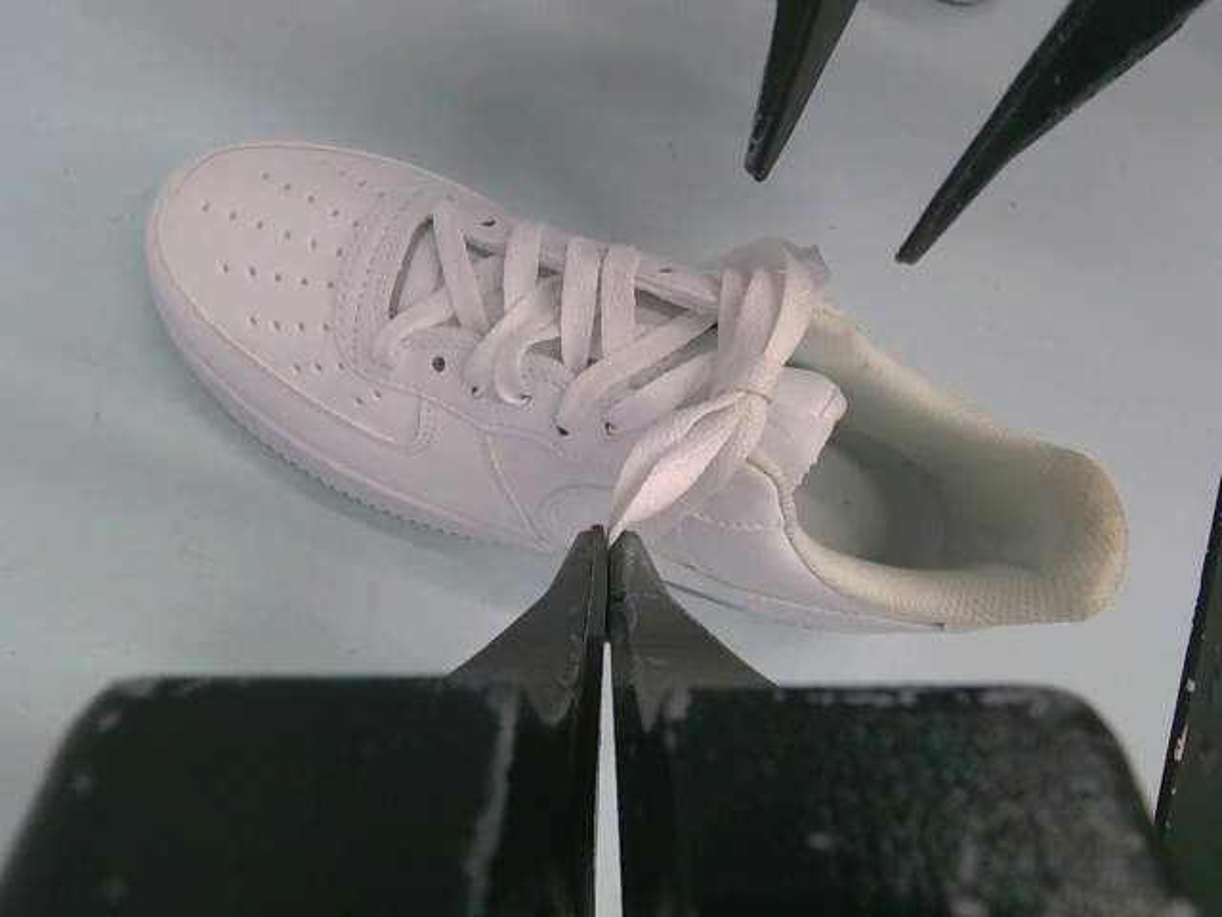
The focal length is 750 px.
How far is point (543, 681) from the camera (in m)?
0.079
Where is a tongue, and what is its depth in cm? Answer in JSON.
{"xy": [808, 405], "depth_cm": 17.9}
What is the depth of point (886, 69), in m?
0.316
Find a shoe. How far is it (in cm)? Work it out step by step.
Pixel: (506, 381)
Endpoints: (148, 262), (1123, 521)
Size in pixels = sqrt((1123 - 148)^2 + (521 - 262)^2) = 1009 px
Actual size ≈ 26.9 cm
Distance = focal length * actual size / size in pixels = 750 * 26.9 / 1009 = 20.0 cm
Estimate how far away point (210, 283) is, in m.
0.204
